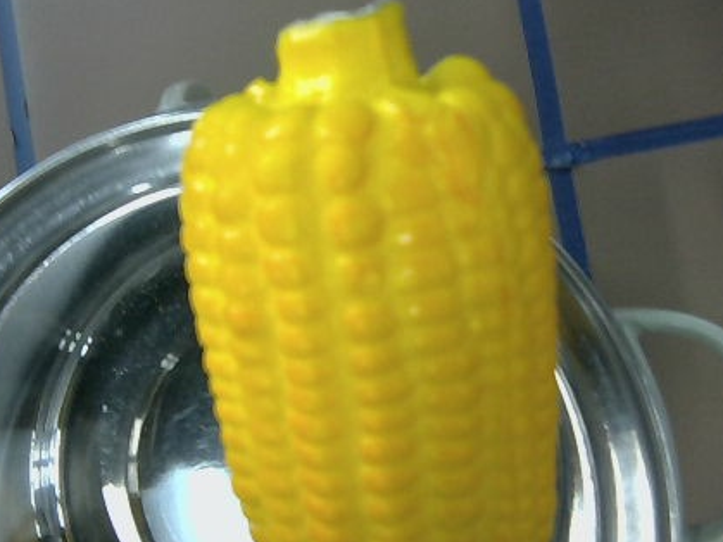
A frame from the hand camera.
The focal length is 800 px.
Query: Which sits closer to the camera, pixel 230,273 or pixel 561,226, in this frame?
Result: Pixel 230,273
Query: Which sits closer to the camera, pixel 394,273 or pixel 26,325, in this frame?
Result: Pixel 394,273
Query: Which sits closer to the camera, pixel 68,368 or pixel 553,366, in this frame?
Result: Pixel 553,366
